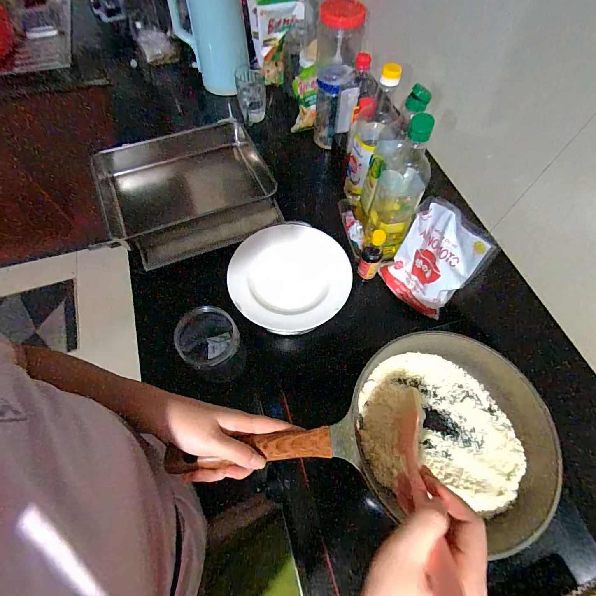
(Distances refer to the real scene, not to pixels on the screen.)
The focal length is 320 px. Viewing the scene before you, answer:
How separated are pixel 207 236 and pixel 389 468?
55.3 centimetres

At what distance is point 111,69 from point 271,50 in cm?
77.5

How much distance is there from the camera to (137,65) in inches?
48.19

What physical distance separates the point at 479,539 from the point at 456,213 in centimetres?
45.5

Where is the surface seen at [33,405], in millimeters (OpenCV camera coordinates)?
(-193, 78, 229)

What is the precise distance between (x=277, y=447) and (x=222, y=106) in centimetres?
117.7

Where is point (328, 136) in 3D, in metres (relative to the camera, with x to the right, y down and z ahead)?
(0.082, -0.437, 0.850)

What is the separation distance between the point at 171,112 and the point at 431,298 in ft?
4.197

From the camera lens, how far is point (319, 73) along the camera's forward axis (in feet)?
2.473

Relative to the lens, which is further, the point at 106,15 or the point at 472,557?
the point at 106,15

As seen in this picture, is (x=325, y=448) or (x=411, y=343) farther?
(x=411, y=343)

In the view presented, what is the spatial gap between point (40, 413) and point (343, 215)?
2.079 feet

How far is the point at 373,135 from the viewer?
675 millimetres

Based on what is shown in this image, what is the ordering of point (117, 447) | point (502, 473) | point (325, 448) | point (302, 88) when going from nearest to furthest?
1. point (117, 447)
2. point (325, 448)
3. point (502, 473)
4. point (302, 88)

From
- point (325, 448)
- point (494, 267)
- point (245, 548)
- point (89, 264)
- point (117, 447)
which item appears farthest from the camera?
point (89, 264)

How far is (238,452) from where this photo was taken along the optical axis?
0.317 metres

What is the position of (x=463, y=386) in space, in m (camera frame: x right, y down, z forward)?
(0.237, 0.127, 0.451)

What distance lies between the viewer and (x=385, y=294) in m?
0.670

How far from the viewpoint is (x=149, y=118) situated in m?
1.333

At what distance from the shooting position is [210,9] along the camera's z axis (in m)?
0.871

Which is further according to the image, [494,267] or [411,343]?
[494,267]

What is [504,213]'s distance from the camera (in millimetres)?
454

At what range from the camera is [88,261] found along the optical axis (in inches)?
61.72
